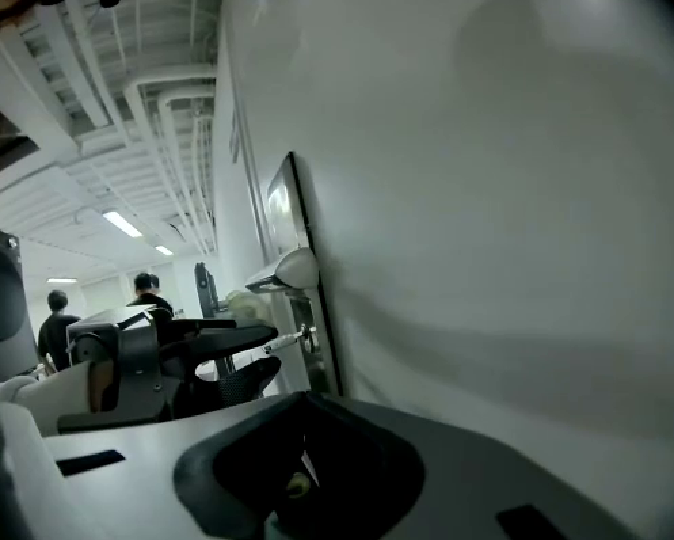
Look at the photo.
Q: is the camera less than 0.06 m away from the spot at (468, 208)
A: no
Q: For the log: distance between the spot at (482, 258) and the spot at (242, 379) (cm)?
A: 19.7 cm
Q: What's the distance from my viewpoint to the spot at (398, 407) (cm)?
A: 14.1 cm
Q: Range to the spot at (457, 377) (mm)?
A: 98 mm
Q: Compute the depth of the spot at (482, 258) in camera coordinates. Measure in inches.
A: 3.3 in
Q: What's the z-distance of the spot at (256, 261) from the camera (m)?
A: 0.590 m
